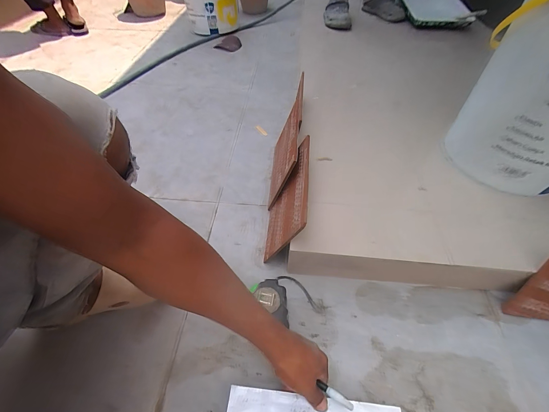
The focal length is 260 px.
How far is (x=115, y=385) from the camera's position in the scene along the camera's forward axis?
1.439ft

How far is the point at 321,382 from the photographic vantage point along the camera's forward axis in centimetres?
37.4

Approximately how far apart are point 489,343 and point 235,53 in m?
1.37

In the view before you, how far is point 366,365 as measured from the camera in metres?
0.45

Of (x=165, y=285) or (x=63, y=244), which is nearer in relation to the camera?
(x=63, y=244)

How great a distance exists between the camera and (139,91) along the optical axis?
101.6 cm

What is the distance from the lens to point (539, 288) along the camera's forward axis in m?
0.46

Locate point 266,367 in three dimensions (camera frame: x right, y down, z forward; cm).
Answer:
(-1.4, 28.3, 45.2)

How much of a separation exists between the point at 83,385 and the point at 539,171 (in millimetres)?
937

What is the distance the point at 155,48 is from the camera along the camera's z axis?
123.4 centimetres

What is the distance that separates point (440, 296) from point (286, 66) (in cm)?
102.0

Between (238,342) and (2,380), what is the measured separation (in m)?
0.38

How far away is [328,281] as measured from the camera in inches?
21.55

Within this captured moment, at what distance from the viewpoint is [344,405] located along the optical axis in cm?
35.7

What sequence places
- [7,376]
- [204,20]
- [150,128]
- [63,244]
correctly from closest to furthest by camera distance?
[63,244]
[7,376]
[150,128]
[204,20]

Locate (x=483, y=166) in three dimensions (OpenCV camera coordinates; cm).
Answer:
(46.5, -8.9, 57.5)

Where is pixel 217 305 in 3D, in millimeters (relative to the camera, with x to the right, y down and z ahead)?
(-67, 118, 306)

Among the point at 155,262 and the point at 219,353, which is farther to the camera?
the point at 219,353

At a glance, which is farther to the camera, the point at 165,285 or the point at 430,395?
the point at 430,395

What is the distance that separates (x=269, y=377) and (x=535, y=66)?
2.331 feet

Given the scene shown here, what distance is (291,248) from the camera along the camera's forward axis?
0.49 meters

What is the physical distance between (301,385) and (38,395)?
0.43 metres

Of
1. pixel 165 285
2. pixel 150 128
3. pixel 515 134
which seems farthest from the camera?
pixel 150 128
